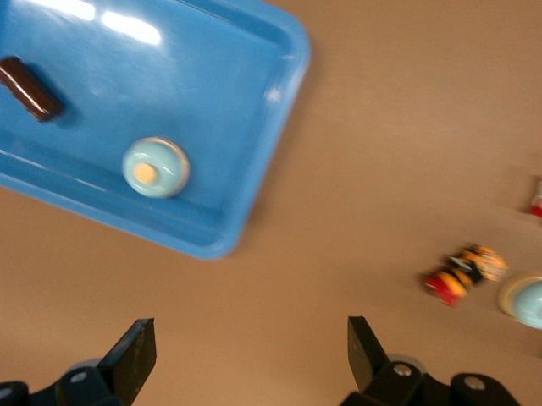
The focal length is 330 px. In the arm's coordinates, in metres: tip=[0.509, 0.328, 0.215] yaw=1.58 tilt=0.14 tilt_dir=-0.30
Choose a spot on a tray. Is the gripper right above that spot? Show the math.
Tray: at (201, 75)
Where the gripper would land: (269, 207)
Offset right in the image: about -0.068 m
Offset up in the image: about 0.145 m
Image right, in the arm's axes = (cos(yaw), sin(yaw)) = (cos(1.58), sin(1.58)) = (-0.009, 1.000)
Image up, in the arm's axes = (-sin(yaw), cos(yaw)) = (-1.000, -0.009)
Move = offset right * image right + offset up * image up = -0.068 * (-0.009, 1.000) + 0.145 * (-1.000, -0.009) = (-0.144, -0.069) m
New position = tip + move = (0.509, 0.328) + (-0.144, -0.069) = (0.365, 0.259) m
Length of the move = sqrt((-0.144)^2 + (-0.069)^2) = 0.160 m
Lined up (within 0.02 m)? 0.160 >= 0.02, so no
